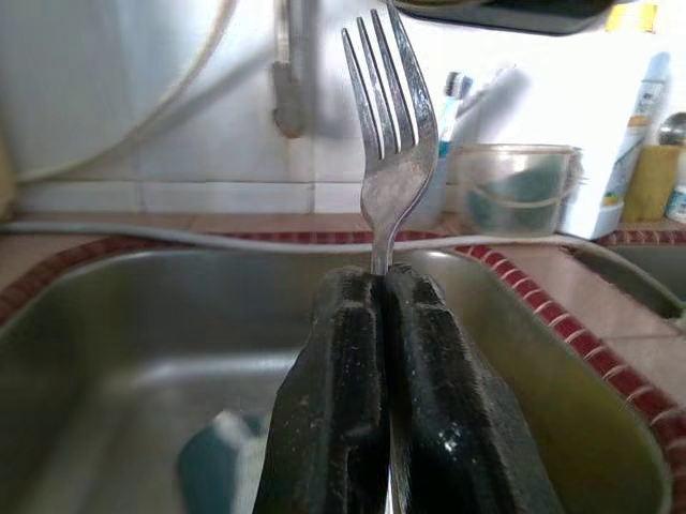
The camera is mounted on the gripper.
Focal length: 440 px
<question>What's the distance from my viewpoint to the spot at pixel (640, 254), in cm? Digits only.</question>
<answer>50.1</answer>
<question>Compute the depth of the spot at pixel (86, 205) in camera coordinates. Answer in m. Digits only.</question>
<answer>0.478</answer>
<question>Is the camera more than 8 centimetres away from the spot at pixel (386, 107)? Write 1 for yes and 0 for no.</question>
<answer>1</answer>
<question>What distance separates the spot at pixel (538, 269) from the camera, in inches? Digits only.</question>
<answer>15.7</answer>
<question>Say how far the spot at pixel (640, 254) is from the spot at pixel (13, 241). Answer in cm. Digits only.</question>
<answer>66.3</answer>
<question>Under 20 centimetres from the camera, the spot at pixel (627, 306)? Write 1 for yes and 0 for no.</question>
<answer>0</answer>
